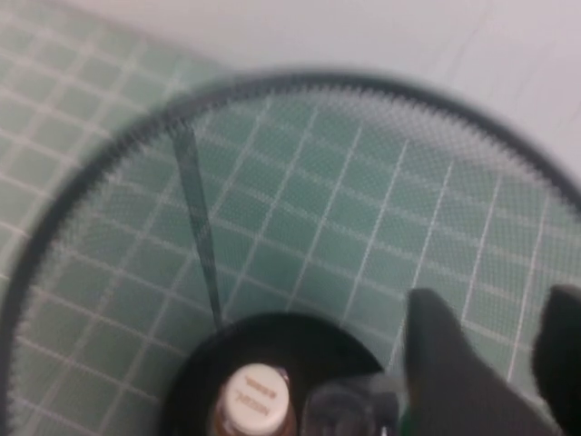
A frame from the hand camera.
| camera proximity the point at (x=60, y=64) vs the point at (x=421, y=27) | the point at (x=421, y=27) |
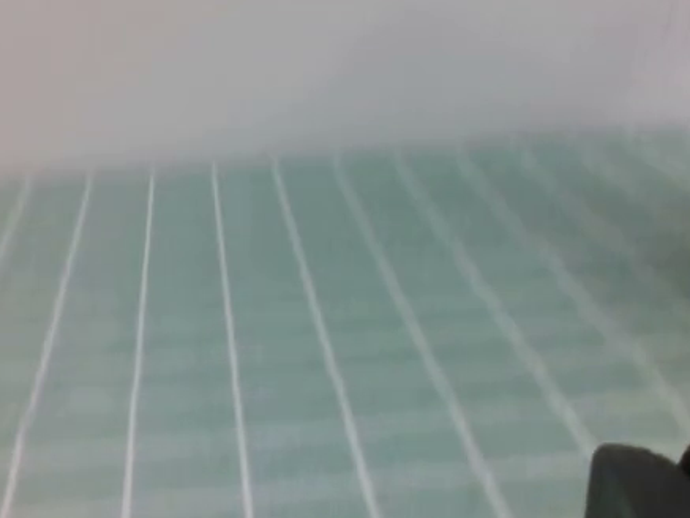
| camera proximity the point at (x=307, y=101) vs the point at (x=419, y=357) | the point at (x=419, y=357) |
